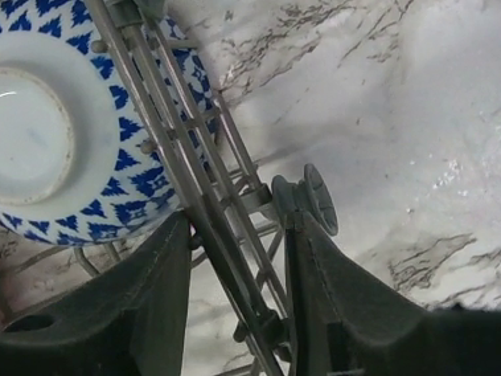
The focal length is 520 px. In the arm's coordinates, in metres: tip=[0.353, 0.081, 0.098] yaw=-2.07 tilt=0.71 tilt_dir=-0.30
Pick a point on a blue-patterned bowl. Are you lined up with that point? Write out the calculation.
Blue-patterned bowl: at (44, 139)
Where the gripper would land if lowered vertically: (246, 225)
Gap right in the image ≈ -0.073 m
Gap up in the image ≈ 0.022 m
Image right, in the arm's axes = (cos(yaw), sin(yaw)) = (cos(-2.07), sin(-2.07)) = (-0.479, -0.878)
Image up, in the arm's axes = (-sin(yaw), cos(yaw)) = (0.878, -0.479)
Move = gap right × image right + gap up × image up = -0.073 × (-0.479, -0.878) + 0.022 × (0.878, -0.479) = (0.054, 0.054) m
Goal = tip + move = (0.353, 0.081) + (0.054, 0.054) = (0.407, 0.135) m
Length of the move = √(0.054² + 0.054²) = 0.076 m
Lined up (within 0.02 m)? 0.076 ≥ 0.02, so no
